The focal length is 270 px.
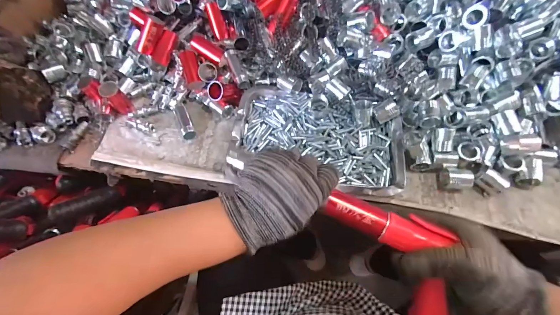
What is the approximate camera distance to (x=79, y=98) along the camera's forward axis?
48.8 cm

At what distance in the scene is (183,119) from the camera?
1.506 ft

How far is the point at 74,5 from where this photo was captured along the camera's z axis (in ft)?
1.756

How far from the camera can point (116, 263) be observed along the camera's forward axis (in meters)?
0.234

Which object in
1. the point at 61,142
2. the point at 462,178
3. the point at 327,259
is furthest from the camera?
the point at 327,259

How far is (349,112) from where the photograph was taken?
0.432 m

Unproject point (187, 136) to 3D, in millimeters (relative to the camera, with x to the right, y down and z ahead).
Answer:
(-153, -34, 445)

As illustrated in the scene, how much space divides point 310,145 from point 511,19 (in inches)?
14.27

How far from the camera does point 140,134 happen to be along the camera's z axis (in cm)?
46.5

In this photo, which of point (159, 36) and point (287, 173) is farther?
point (159, 36)

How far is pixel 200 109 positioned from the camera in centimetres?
48.9

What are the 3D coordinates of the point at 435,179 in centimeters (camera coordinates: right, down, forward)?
(23.2, 3.2, 40.2)

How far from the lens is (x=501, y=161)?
1.247ft

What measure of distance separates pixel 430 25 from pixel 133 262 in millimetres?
507

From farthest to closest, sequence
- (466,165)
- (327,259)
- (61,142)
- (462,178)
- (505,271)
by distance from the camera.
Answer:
(327,259) → (61,142) → (466,165) → (462,178) → (505,271)

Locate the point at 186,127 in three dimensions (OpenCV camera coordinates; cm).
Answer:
(-15.5, -5.0, 44.8)

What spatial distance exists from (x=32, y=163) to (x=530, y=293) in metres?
0.670

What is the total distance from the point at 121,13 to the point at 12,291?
18.96 inches

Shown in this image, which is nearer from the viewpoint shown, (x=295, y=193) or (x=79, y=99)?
(x=295, y=193)

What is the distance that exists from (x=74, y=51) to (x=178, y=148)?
300mm

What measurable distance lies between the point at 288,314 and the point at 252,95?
0.376 meters

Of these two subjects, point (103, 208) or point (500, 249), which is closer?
point (500, 249)

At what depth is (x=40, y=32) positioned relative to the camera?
1.725ft
